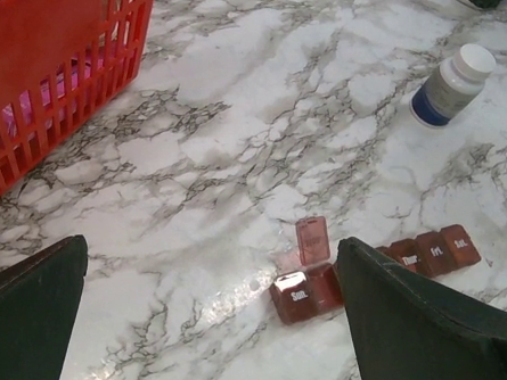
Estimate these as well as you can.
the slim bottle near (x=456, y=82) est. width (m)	0.049
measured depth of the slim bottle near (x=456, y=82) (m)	0.448
